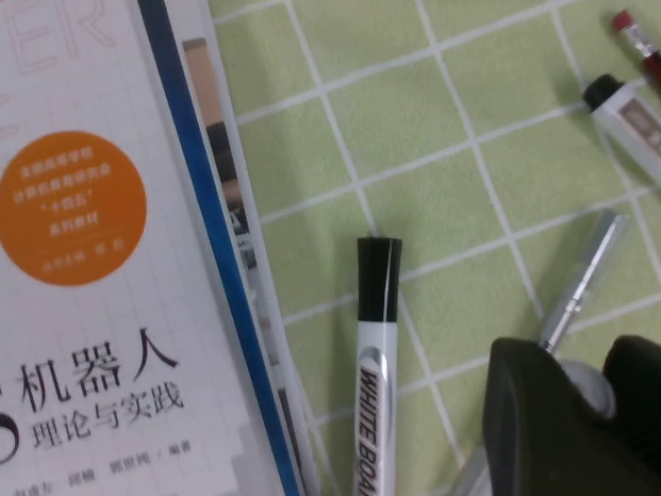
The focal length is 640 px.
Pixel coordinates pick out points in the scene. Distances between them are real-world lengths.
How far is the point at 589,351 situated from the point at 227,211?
0.144 m

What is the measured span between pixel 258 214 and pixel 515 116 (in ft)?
0.347

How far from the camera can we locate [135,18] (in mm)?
220

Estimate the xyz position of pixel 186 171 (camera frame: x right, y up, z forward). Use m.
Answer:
(-0.048, 0.026, 0.217)

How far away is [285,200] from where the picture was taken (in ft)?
0.819

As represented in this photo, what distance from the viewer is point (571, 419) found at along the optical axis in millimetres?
86

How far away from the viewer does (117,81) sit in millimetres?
217

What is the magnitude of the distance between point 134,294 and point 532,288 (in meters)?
0.144

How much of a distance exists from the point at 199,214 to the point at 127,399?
65 millimetres

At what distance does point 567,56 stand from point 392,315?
121 mm

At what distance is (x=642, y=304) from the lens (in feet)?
0.799

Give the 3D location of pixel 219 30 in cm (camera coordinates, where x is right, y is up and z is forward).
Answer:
(-4.4, 8.6, 25.6)

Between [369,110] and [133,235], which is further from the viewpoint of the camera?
[369,110]

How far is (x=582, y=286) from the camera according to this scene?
24.0 centimetres

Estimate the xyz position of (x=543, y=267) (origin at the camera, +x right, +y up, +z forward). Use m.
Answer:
(0.080, -0.007, 0.245)

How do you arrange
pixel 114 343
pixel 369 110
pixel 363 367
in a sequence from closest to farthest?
1. pixel 114 343
2. pixel 363 367
3. pixel 369 110

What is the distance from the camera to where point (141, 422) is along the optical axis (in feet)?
0.686

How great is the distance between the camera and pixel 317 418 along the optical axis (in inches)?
9.59

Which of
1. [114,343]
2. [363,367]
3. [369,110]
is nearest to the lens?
[114,343]

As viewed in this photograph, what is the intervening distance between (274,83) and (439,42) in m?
0.066

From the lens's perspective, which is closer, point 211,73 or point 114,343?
point 114,343

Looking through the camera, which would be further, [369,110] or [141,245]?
[369,110]

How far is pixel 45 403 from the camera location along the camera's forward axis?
211 mm
